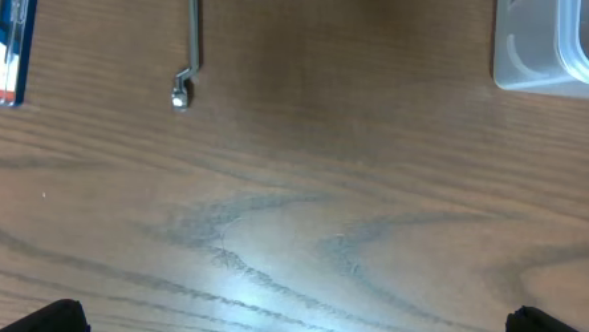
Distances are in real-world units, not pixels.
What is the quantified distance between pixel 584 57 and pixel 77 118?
277mm

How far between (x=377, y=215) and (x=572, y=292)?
0.447 ft

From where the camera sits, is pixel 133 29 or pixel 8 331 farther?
pixel 133 29

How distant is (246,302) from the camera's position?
0.28m

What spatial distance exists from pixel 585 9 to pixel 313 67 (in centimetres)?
17.4

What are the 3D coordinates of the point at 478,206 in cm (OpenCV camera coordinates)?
(11.7, 2.6, 27.2)

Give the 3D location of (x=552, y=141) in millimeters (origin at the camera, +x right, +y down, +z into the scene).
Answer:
(164, -16, 271)

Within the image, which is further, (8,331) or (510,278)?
(510,278)

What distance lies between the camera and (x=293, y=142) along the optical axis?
0.27 metres

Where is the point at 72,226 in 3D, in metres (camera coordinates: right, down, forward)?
(-0.144, 0.039, 0.278)

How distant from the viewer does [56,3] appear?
0.903 feet

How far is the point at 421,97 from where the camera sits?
0.892 feet

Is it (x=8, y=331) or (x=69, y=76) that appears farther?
(x=69, y=76)

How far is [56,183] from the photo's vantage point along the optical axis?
0.28 metres

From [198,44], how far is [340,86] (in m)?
0.09

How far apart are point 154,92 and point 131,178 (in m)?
0.06

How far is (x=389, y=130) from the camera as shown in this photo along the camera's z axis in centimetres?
27.3

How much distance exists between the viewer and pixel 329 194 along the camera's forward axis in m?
0.27

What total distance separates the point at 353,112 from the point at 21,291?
24.6 cm

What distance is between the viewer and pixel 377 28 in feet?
0.89

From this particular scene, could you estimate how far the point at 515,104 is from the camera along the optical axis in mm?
271
